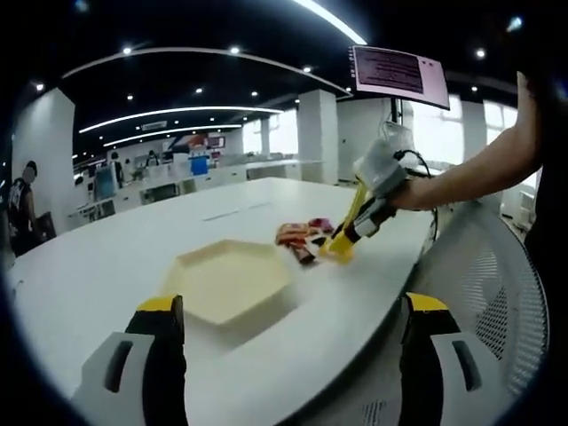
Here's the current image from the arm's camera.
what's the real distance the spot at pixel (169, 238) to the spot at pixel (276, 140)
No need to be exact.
524 centimetres
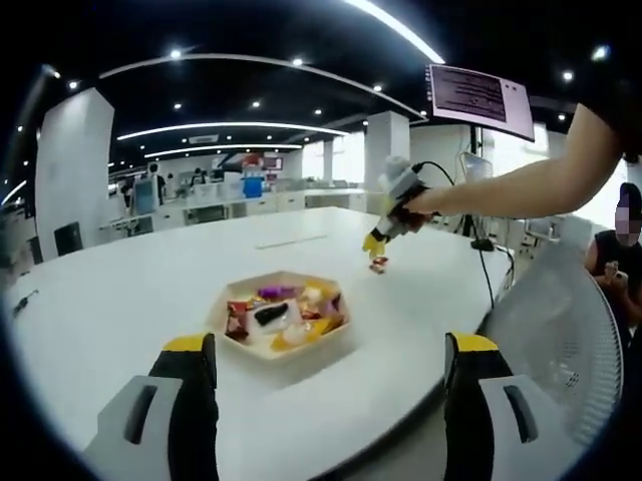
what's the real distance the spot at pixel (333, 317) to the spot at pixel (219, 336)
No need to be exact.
15 centimetres
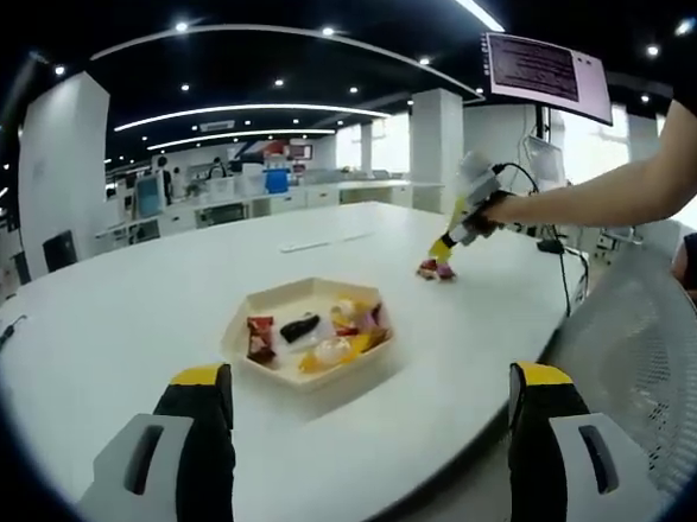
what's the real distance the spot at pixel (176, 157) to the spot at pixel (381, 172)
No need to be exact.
509 centimetres
